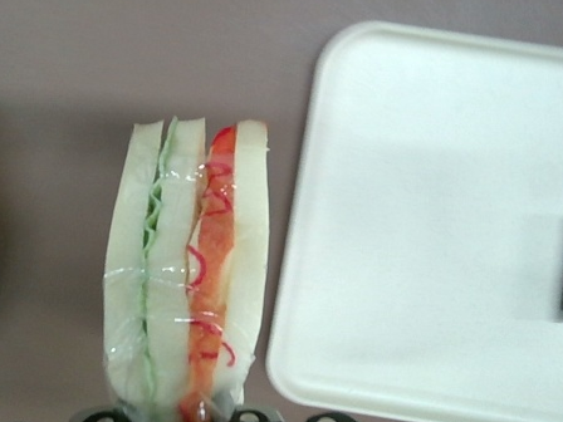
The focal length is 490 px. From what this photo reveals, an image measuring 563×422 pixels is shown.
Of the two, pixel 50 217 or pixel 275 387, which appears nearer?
pixel 50 217

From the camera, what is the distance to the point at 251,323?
0.427 ft

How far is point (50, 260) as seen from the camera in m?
0.34

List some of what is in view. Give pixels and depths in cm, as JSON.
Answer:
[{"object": "cream tray", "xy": [441, 210], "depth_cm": 33.5}, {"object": "sandwich", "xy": [190, 259], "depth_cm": 13.1}]

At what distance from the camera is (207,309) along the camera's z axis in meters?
0.13

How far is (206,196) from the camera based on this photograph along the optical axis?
14.0 centimetres

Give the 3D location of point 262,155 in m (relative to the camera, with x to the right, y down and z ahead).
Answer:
(-0.006, -0.017, 0.147)

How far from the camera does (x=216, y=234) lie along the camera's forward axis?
135mm

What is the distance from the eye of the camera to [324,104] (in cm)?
31.5

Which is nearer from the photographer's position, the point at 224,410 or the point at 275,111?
the point at 224,410

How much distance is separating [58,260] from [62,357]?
0.259 ft

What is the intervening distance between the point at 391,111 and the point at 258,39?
0.10 meters

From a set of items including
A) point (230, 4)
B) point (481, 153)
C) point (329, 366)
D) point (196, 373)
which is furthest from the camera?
point (329, 366)

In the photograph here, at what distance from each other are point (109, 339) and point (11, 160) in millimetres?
254

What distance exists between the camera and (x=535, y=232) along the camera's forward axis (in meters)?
0.34

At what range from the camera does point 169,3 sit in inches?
11.78

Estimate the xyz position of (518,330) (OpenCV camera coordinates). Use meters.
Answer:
(0.166, 0.084, 0.359)

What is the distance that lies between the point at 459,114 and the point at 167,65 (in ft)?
0.62
